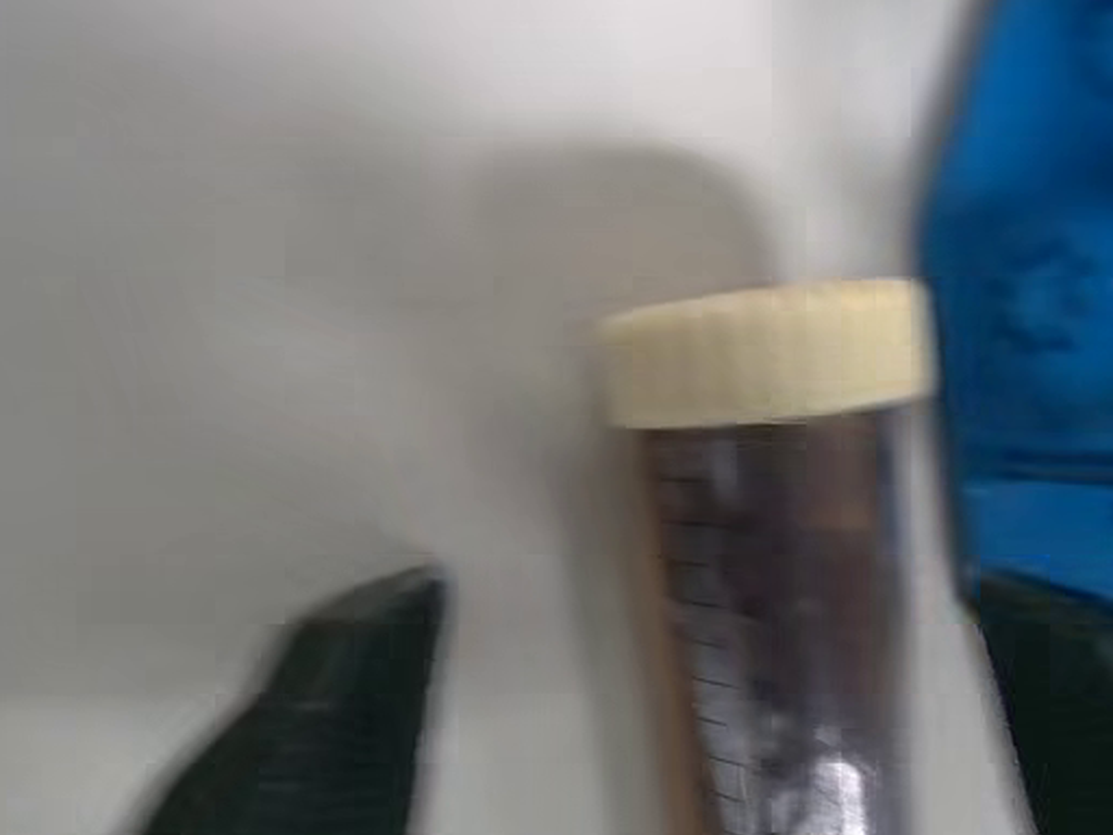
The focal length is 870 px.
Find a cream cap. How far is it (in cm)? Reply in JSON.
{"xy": [768, 353], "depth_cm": 8.5}
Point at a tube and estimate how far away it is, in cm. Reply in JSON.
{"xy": [785, 714], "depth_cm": 9.5}
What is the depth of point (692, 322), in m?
0.09
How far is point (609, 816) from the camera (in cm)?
11.6
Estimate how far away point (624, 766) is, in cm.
11.6
